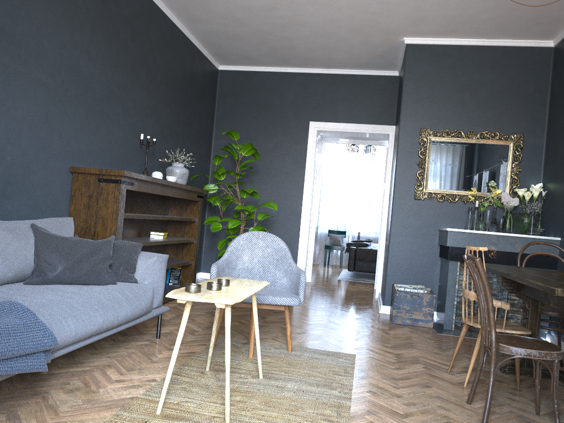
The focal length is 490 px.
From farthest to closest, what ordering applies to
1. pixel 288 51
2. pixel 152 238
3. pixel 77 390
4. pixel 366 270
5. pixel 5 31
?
pixel 366 270 > pixel 288 51 > pixel 152 238 > pixel 5 31 > pixel 77 390

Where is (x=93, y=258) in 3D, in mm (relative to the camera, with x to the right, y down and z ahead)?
(-1125, 232, 2921)

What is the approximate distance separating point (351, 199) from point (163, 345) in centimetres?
817

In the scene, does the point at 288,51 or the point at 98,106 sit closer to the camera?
the point at 98,106

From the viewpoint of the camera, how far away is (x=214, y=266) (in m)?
3.26

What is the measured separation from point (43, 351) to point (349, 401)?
1474 millimetres

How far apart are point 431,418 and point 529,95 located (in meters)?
4.00

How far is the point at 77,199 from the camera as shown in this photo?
146 inches

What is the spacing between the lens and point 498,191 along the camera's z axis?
506 cm

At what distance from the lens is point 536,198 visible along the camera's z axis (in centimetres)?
486

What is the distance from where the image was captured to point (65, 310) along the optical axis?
2346 millimetres

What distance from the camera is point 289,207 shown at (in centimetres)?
668

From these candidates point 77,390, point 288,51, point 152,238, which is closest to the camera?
point 77,390

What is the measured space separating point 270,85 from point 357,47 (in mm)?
1487

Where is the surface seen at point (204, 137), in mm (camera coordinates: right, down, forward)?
(-1046, -1099, 6554)

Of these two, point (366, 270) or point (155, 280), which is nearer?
point (155, 280)

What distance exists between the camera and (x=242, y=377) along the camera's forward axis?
2.76 m

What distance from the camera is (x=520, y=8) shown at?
173 inches

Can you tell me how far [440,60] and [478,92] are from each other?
54cm

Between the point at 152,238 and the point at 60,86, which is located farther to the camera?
the point at 152,238

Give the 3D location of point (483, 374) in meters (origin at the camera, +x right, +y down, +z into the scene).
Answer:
(1.35, 1.03, 3.26)

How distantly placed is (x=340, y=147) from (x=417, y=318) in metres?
6.89

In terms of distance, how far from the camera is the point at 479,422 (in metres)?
2.40
